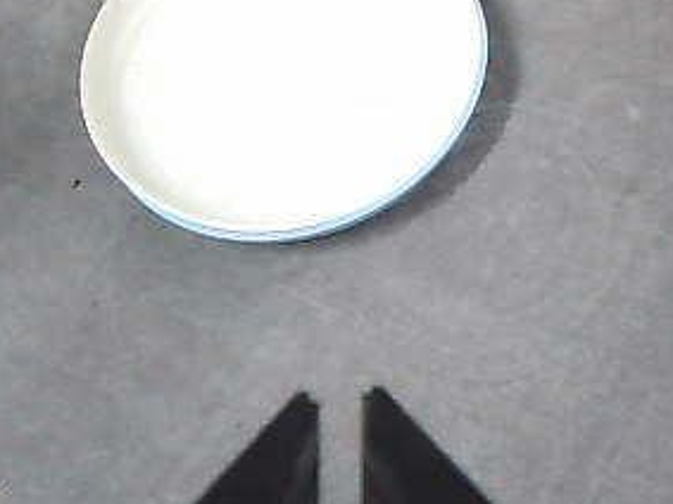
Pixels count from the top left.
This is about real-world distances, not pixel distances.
The vector from the point at (434, 84) to the point at (317, 143) has a length of 6.4cm.
The point at (317, 210) lies at a distance from the point at (505, 448) of about 13.6cm.
From the point at (158, 36) to the point at (186, 257) it is 12.9cm.
